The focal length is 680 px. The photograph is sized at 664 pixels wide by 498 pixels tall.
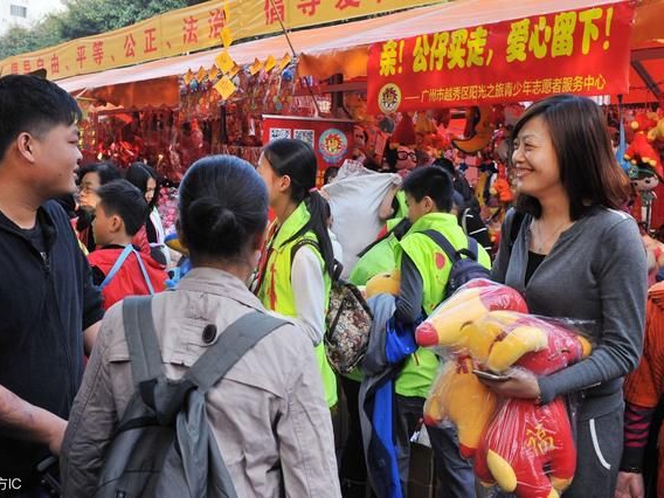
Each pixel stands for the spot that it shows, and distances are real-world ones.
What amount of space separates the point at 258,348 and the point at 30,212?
82 cm

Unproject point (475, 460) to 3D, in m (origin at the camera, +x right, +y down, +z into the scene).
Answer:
(0.38, 0.57, 1.82)

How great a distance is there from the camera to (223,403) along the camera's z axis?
1.36 meters

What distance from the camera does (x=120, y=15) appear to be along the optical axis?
27065 mm

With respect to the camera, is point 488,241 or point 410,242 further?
point 488,241

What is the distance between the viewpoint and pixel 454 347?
184cm

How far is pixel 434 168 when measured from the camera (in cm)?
361

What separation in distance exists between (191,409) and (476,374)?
2.68 feet

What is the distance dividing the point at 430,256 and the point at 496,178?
2669 mm

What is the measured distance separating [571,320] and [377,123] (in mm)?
4731

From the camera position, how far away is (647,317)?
193cm

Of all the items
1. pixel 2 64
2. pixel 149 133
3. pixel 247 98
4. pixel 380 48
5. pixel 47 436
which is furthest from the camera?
pixel 2 64

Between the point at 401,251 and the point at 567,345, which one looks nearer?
the point at 567,345

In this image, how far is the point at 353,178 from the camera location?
455 centimetres

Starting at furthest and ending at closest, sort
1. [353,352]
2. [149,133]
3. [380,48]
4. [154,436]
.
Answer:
[149,133], [380,48], [353,352], [154,436]

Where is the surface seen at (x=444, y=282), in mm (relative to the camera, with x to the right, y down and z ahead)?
(545, 161, 3273)

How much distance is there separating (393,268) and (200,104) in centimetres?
328

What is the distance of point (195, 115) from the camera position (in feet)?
21.4

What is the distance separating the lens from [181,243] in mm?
1531

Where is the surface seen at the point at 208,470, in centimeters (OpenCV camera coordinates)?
(-24, 43, 130)

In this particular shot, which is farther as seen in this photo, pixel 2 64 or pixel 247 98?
pixel 2 64

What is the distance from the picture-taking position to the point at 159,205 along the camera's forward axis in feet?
22.0

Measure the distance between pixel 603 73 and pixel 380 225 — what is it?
1.74m
